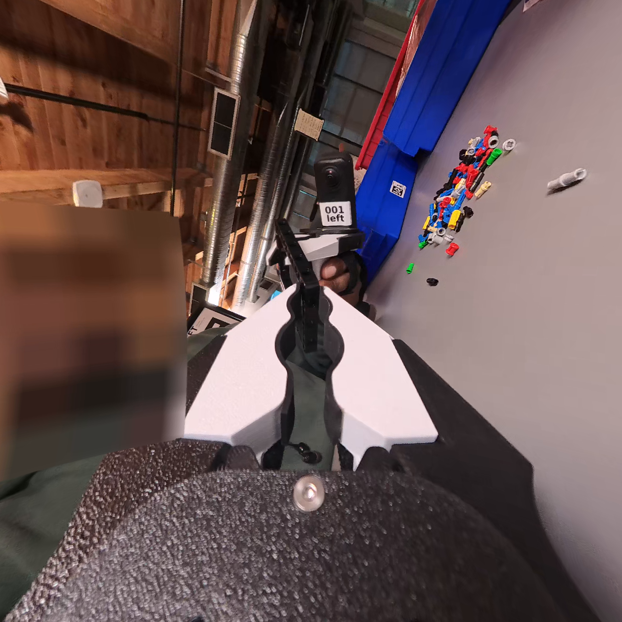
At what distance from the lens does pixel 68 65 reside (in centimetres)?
213.0

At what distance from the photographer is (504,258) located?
0.153m

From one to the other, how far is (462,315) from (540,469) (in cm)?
10.0

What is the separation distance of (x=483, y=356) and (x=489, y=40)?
566 mm

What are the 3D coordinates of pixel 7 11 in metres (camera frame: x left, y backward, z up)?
(1.997, -1.719, 1.975)

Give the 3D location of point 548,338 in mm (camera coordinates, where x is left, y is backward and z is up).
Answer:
(-95, -105, -11)

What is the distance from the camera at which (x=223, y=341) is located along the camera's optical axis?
0.093 metres

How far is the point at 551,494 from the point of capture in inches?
3.20

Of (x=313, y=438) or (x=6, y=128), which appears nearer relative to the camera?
(x=313, y=438)

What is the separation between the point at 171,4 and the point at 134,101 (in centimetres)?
105.7

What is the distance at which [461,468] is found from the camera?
57mm

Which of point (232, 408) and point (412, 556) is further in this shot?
point (232, 408)

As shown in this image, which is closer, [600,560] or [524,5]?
[600,560]

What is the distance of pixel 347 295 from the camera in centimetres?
30.2

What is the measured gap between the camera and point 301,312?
136 millimetres

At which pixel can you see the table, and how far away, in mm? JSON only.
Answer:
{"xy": [538, 303], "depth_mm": 116}

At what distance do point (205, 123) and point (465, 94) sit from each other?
4.677 m

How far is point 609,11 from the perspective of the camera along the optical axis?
0.153 m
